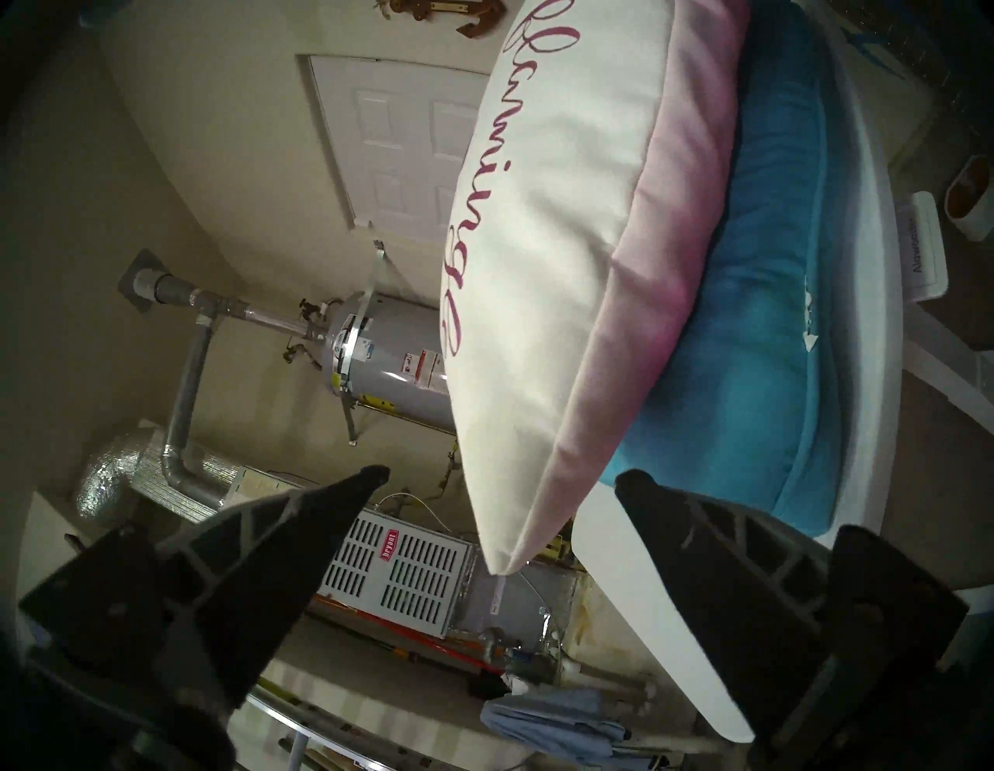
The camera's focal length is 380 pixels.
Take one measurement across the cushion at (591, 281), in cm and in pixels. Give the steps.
True size ≈ 13.6 cm
Edges: (444, 258), (694, 298)
Apparent size = √((694 - 444)² + (298 - 258)²) = 253 px
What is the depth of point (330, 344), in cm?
199.2
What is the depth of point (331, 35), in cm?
96.2
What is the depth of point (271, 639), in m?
0.066
